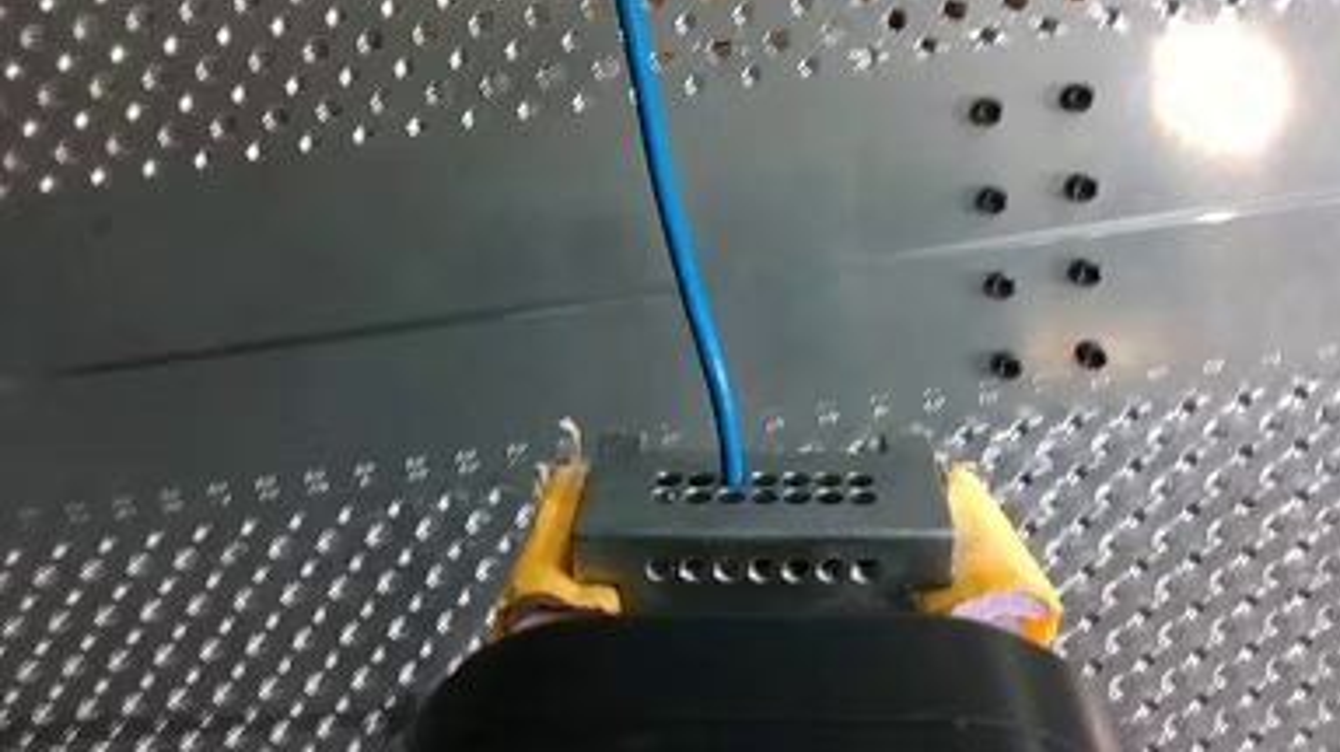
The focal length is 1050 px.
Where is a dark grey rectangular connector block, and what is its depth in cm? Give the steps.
Location: (820, 540)
Edge pixels: (579, 526), (949, 526)
Size in the image = 949 − 579 = 370 px
Physical size ≈ 4.0 cm
Depth = focal length × physical size ÷ size in the image = 1050 × 4.0 ÷ 370 = 11.4 cm
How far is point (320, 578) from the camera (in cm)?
42.0
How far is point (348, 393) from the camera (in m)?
0.401
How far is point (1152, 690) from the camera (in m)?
0.416
